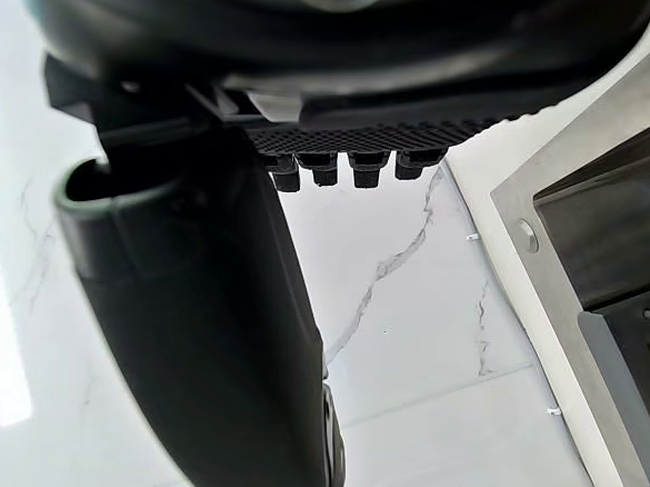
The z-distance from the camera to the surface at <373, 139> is 7.9 cm.
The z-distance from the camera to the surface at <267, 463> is 6.0 cm.
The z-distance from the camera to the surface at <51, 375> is 43.8 cm.
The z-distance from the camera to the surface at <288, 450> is 6.1 cm.
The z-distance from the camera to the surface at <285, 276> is 6.0 cm.
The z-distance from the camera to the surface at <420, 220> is 44.1 cm.
